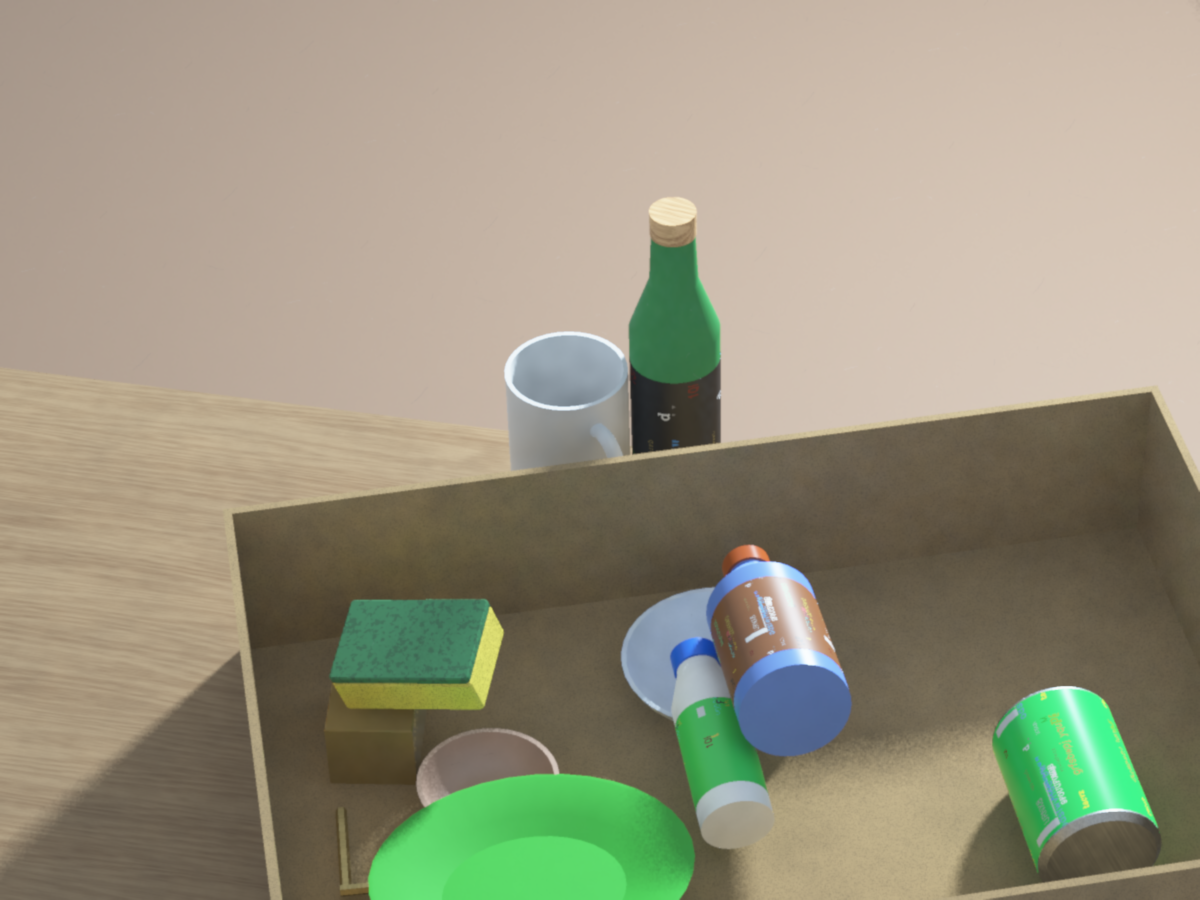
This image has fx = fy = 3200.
The sponge located at (416, 654) is how far from the bottle located at (674, 341)? (Unit: meters) No need to be exact. Answer in a sentence. The 3D distance between the bottle located at (674, 341) and the sponge located at (416, 654) comes to 0.3 m.
The spot at pixel (498, 417) is how far from the spot at pixel (586, 335)? (Unit: meters) No need to be exact. Answer in a sentence. The 3D distance between the spot at pixel (586, 335) and the spot at pixel (498, 417) comes to 1.4 m.
The can located at (1074, 786) is how far from the spot at pixel (951, 850)? (Unit: meters) No need to be exact. Answer in a sentence. The 3D distance between the spot at pixel (951, 850) and the can located at (1074, 786) comes to 0.1 m.
The spot at pixel (652, 357) is how far from the spot at pixel (735, 420)? (Unit: meters) No need to be exact. Answer in a sentence. The 3D distance between the spot at pixel (735, 420) and the spot at pixel (652, 357) comes to 1.4 m.
The spot at pixel (499, 808) is how far from the spot at pixel (1112, 614)? (Unit: meters) No need to be exact. Answer in a sentence. The 3D distance between the spot at pixel (1112, 614) and the spot at pixel (499, 808) comes to 0.4 m.
Tell me the distance from the camera to the can located at (1074, 786). (Unit: meters) No need to be exact. Answer in a sentence. The estimated depth of the can located at (1074, 786) from the camera is 1.8 m.
What is the depth value of the sponge located at (416, 654)? (Unit: meters) No need to be exact. Answer in a sentence. The sponge located at (416, 654) lies at roughly 1.9 m from the camera.
